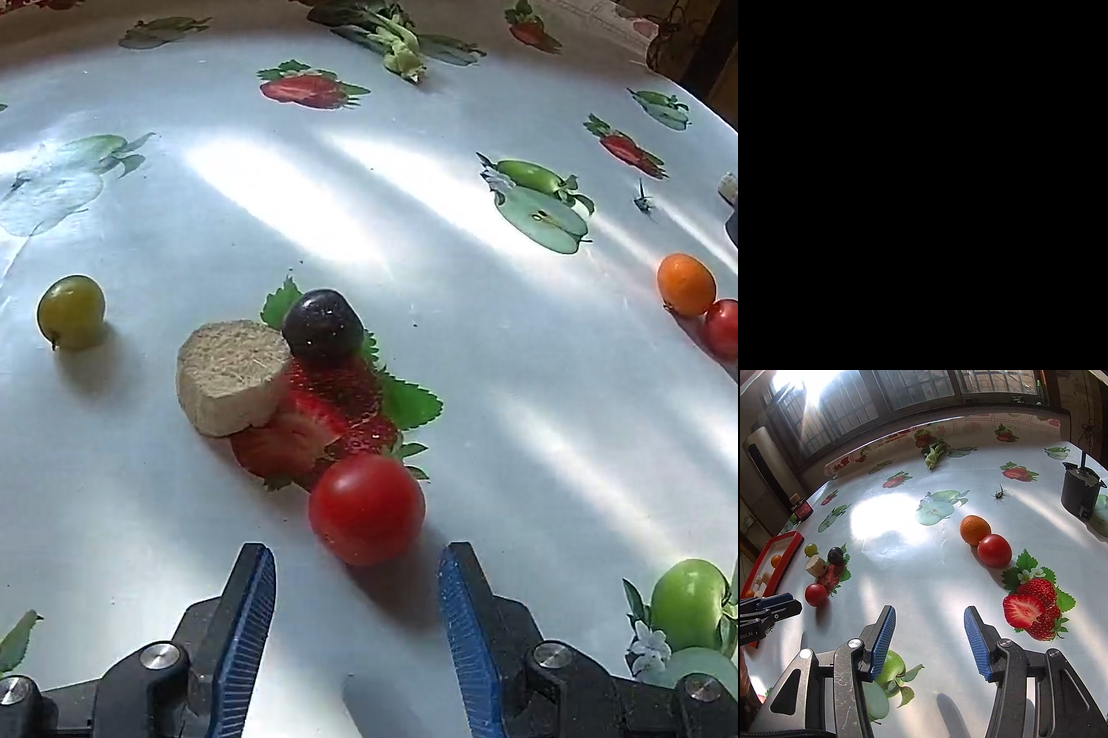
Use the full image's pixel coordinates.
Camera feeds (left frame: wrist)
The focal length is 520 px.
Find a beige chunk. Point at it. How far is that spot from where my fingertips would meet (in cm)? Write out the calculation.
Where the fingertips would meet: at (354, 558), depth ≈ 13.1 cm
Beige chunk: at (231, 387), depth ≈ 14.6 cm
Ahead = object depth - fingertip depth = 14.6 - 13.1 = 1.5 cm
Right of the fingertips ≈ -3.6 cm
Down from the fingertips ≈ -4.5 cm
Total distance = √(ahead² + right² + down²) = √(1.5² + (-3.6)² + (-4.5)²) = 6.0 cm
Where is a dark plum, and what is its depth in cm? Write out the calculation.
Position in the image: (323, 324)
Edge pixels: (300, 296), (341, 360)
Size in the image = √((341 - 300)² + (360 - 296)²) = 76 px
True size ≈ 2.7 cm
Depth = focal length · true size / size in the image = 520 · 2.7 / 76 = 18.5 cm
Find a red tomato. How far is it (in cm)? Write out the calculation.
Position in the image: (367, 509)
Edge pixels: (333, 465), (403, 555)
Size in the image = √((403 - 333)² + (555 - 465)²) = 114 px
True size ≈ 3.2 cm
Depth = focal length · true size / size in the image = 520 · 3.2 / 114 = 14.6 cm
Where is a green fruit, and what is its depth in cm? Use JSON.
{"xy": [72, 311], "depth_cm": 16.2}
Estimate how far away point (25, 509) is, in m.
0.143
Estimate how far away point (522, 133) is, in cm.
31.9
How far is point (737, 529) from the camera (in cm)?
18.3
